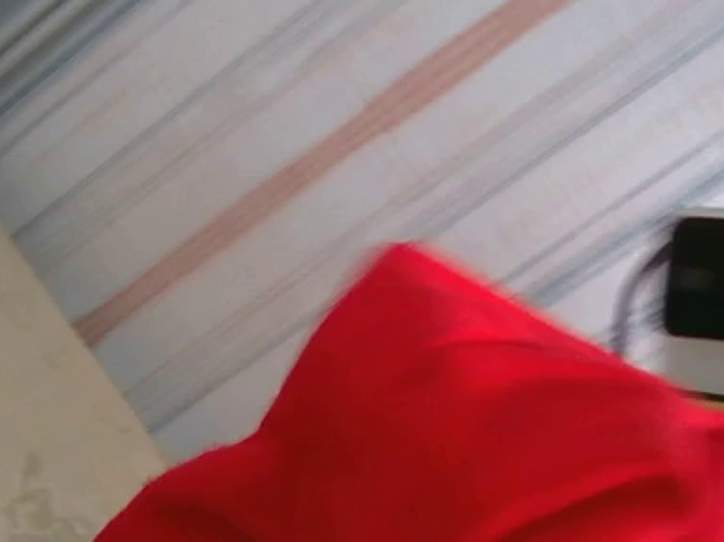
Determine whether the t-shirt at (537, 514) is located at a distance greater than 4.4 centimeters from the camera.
yes

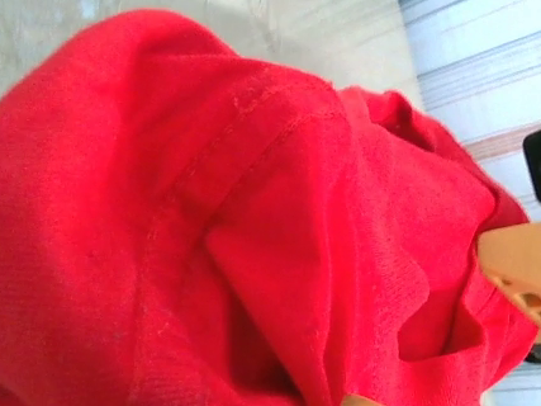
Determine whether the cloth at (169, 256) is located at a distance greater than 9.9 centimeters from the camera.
no

